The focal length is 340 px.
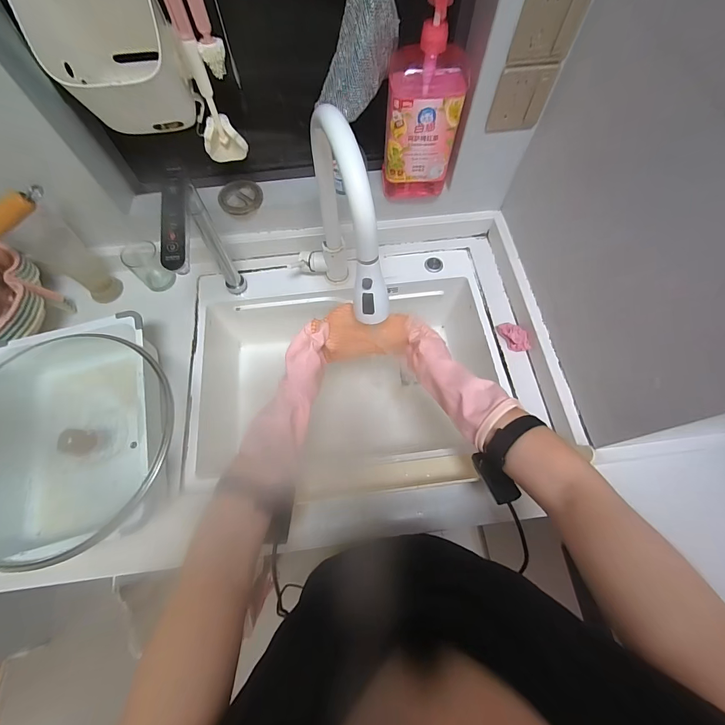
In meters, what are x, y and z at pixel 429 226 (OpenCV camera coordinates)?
(0.153, -0.310, 0.772)

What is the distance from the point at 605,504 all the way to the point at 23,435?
0.84 m

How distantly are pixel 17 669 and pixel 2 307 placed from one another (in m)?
1.34

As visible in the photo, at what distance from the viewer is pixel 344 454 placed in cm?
79.3

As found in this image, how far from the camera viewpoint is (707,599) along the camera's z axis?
0.22 meters

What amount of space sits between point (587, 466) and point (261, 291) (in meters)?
0.66

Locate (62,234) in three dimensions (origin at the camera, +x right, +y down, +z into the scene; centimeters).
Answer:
(-53.9, -23.0, 61.0)

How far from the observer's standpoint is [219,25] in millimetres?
431

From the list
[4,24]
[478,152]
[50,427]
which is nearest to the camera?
[4,24]

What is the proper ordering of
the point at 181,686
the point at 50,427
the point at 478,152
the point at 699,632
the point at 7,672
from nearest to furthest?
the point at 699,632 → the point at 181,686 → the point at 50,427 → the point at 478,152 → the point at 7,672

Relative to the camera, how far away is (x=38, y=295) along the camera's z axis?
0.61 meters

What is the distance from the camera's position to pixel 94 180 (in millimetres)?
581

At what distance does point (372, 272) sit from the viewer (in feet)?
1.39

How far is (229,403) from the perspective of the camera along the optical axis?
0.78 meters

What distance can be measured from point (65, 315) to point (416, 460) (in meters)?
0.74

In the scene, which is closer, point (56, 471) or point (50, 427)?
point (56, 471)

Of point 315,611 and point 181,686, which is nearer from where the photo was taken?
point 181,686

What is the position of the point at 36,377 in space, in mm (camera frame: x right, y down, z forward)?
(-564, 26, 588)

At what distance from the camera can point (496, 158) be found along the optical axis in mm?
679

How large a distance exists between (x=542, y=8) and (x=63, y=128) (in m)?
0.68

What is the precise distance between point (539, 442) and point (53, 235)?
839 millimetres

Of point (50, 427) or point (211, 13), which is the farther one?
point (50, 427)

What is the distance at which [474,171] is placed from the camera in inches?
28.22
